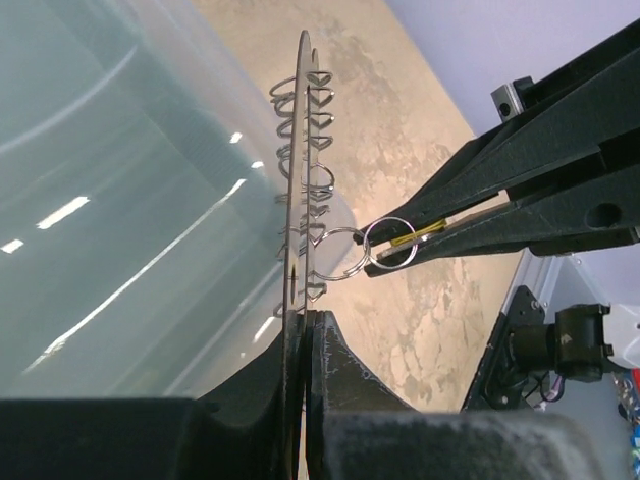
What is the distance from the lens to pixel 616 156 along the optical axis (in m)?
0.128

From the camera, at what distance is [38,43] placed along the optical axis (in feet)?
1.165

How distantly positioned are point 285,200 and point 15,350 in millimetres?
248

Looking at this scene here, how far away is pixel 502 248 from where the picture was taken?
0.521ft

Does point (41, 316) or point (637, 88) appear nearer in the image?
point (637, 88)

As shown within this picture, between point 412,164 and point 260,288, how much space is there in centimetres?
29.0

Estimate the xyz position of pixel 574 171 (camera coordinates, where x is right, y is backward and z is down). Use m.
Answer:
(0.081, -0.136, -0.022)

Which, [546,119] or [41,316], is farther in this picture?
[41,316]

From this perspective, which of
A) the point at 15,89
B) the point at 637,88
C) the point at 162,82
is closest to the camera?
the point at 637,88

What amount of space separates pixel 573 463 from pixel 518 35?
2.344 ft

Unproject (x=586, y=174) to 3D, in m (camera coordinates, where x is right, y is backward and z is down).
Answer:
(0.084, -0.134, -0.021)

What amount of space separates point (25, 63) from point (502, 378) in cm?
62.0

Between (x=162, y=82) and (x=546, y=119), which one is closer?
(x=546, y=119)

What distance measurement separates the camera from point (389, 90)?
1.957ft

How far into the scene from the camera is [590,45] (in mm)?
576

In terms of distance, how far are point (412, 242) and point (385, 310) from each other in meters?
0.359

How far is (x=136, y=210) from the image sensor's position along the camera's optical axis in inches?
14.49

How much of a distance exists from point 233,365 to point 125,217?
0.154 metres

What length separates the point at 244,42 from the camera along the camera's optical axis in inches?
18.55

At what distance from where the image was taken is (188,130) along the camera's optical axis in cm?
40.9

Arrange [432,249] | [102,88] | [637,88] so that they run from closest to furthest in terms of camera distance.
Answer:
1. [637,88]
2. [432,249]
3. [102,88]

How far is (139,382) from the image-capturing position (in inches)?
13.36

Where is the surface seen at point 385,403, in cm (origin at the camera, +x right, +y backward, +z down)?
(1.2, -7.9, 3.0)
